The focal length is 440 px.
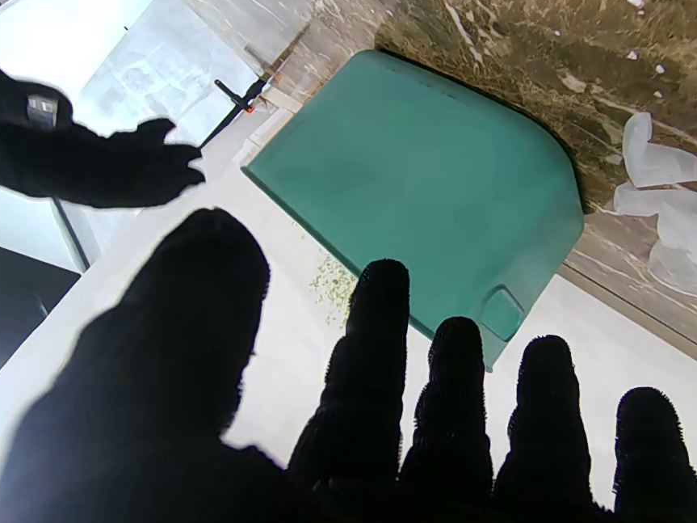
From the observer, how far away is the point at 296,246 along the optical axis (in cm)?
84.2

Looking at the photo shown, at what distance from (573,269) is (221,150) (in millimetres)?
883

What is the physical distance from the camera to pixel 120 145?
310 mm

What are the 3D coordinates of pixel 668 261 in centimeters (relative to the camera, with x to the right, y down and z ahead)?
(21.1, 0.0, 26.2)

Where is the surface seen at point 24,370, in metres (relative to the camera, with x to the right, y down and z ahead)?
(-0.678, 0.233, 1.050)

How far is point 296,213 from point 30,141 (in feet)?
0.506

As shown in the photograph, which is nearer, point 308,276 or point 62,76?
point 308,276

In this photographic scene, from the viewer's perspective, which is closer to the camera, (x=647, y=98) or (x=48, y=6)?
(x=647, y=98)

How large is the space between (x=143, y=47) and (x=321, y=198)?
2894 mm

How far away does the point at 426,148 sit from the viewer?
28.3 cm

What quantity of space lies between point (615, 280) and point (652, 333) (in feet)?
0.483

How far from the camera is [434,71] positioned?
1.037 feet

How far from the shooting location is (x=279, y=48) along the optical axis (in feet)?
1.918

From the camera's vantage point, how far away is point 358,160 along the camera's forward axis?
307 millimetres

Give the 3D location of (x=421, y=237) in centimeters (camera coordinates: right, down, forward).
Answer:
(4.4, -1.4, 25.9)

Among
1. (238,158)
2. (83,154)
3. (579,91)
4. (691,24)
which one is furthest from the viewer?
(238,158)

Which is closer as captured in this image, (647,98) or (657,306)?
(647,98)

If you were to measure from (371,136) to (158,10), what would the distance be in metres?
3.070

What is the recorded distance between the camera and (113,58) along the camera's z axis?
2839 mm

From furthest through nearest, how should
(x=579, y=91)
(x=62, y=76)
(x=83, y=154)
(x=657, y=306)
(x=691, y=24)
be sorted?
(x=62, y=76) > (x=657, y=306) > (x=83, y=154) > (x=579, y=91) > (x=691, y=24)

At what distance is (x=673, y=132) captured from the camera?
184mm

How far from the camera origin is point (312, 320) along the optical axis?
763 millimetres

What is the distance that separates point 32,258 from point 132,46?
1.582m
